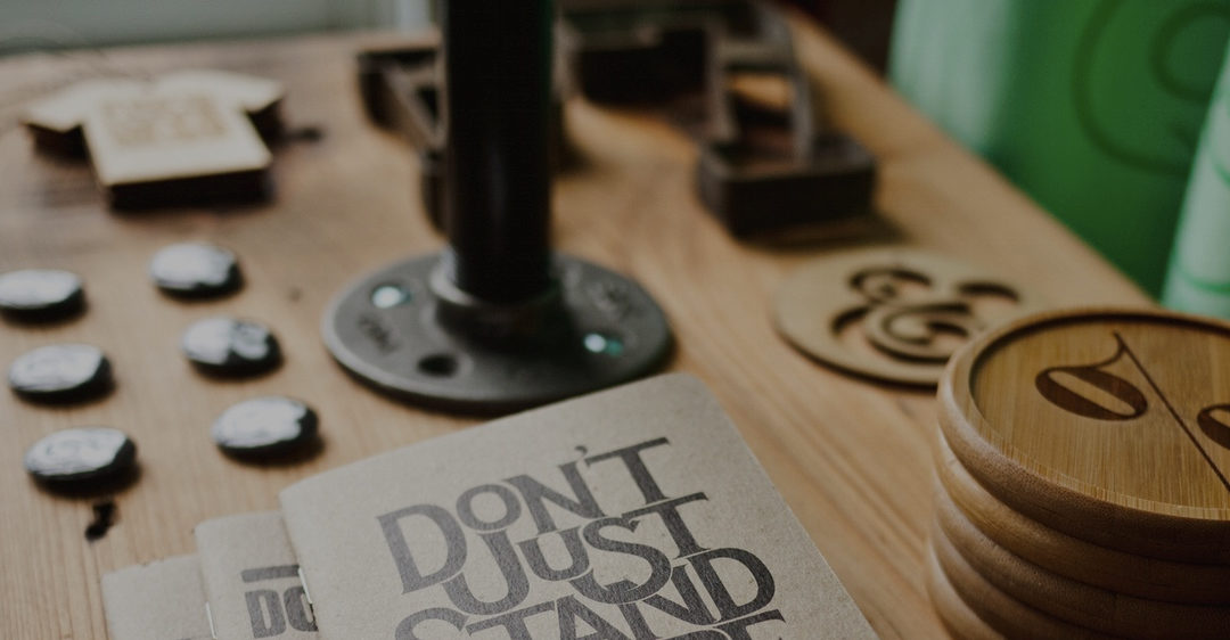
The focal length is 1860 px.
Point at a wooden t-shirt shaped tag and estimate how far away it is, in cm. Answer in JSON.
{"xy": [165, 134], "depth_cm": 57.6}
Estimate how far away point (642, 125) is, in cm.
64.5
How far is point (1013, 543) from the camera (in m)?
0.400
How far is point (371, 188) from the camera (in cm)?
59.2
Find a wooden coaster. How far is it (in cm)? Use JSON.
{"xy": [891, 311], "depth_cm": 52.8}
